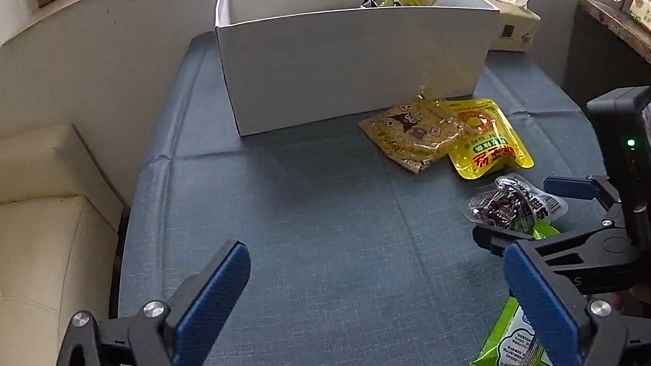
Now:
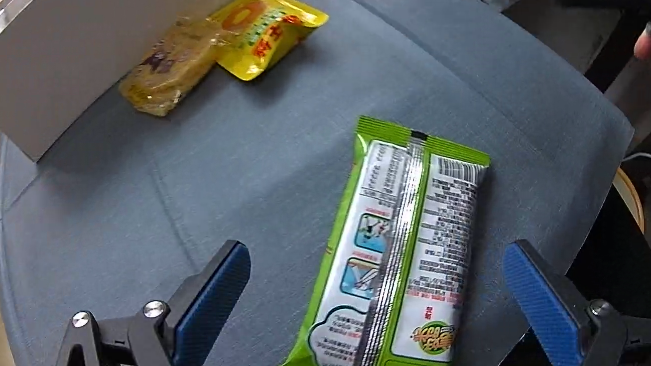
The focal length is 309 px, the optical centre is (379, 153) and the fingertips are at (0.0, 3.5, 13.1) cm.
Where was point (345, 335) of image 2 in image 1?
[519, 346]
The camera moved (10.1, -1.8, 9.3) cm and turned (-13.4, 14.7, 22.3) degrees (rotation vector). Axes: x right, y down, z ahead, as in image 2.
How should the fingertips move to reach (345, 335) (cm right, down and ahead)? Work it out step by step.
Match in image 1: (519, 346)
Lens distortion: too large to triangulate
Estimated depth ≈ 11.4 cm
Right of the camera ≈ -1.4 cm
Down from the camera ≈ 7.7 cm
Offset = (right, down, depth) − fingertips = (-1.4, 7.7, 11.4) − (0.0, 3.5, 13.1) = (-1.4, 4.2, -1.7) cm
Would the fingertips close on that exact spot? no
